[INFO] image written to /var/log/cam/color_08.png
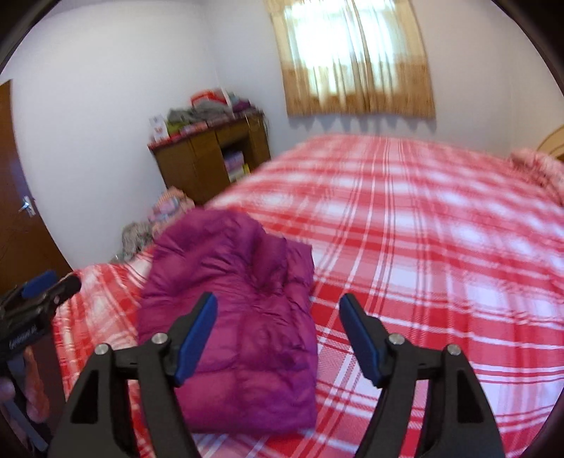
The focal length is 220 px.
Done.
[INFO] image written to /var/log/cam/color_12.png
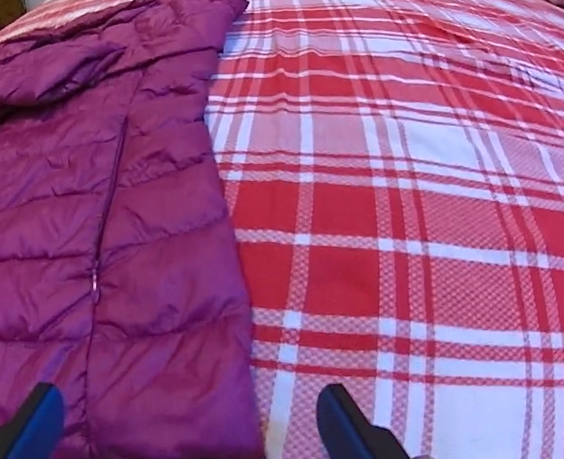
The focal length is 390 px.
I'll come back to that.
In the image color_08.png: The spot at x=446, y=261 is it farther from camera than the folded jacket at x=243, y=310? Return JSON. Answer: {"estimate": true}
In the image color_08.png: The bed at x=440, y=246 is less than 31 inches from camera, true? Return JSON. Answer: {"estimate": true}
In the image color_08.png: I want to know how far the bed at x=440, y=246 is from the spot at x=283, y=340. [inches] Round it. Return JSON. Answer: {"estimate_in": 14}
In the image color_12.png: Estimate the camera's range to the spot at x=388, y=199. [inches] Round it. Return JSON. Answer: {"estimate_in": 7}
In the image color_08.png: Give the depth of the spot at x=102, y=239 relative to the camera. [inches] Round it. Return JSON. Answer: {"estimate_in": 57}
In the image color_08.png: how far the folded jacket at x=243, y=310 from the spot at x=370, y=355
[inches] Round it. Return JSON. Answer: {"estimate_in": 7}
